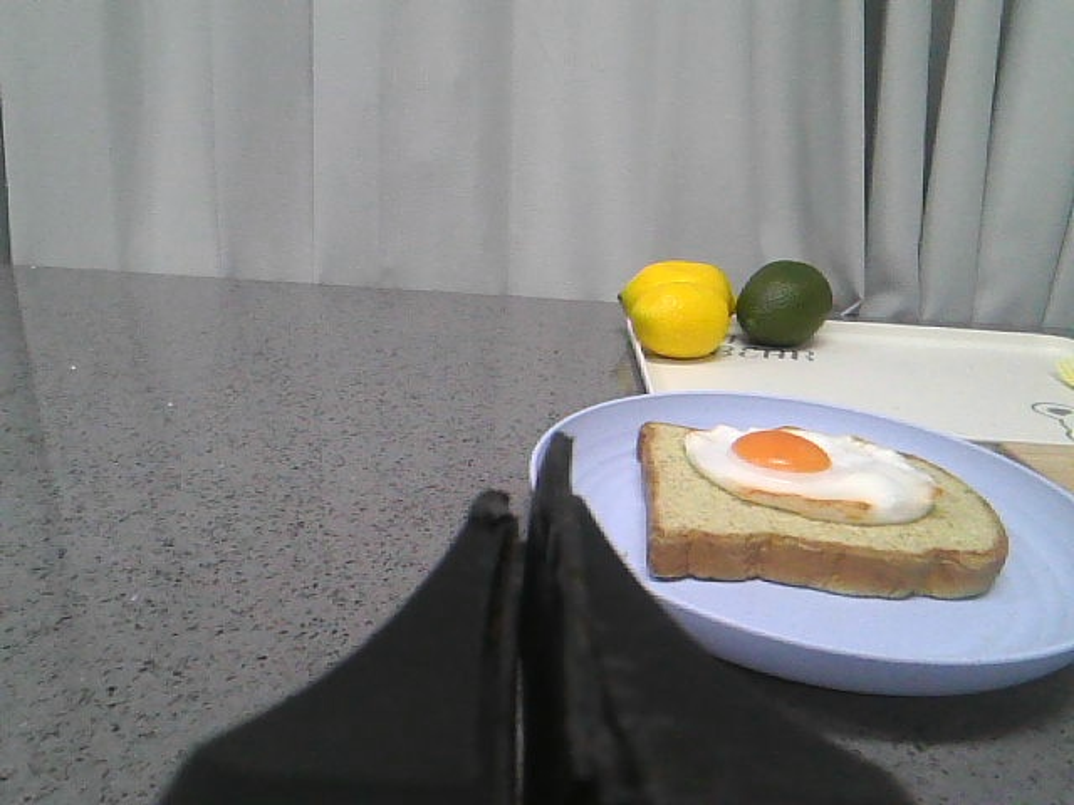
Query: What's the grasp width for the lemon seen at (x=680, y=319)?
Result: About 7.0 cm.
